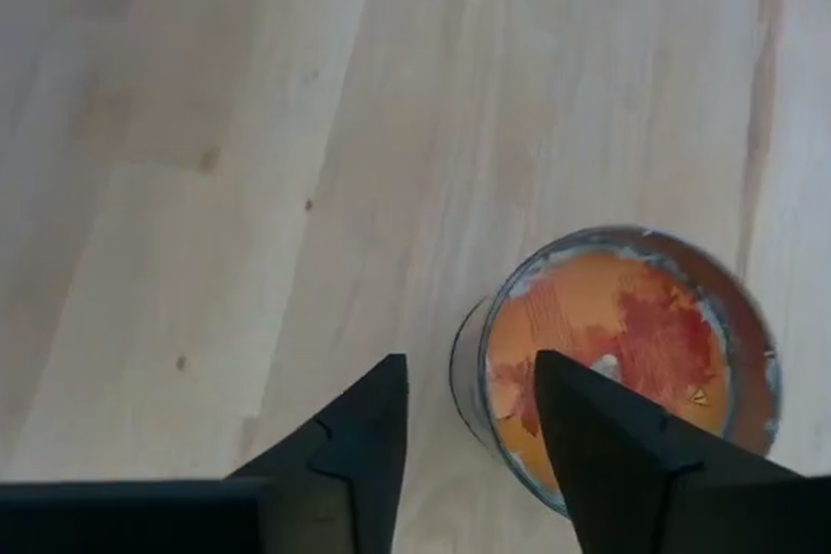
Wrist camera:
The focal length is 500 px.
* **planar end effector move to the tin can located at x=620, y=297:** 42 mm right, 7 mm up.
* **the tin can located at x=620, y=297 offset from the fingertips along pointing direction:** 25 mm.
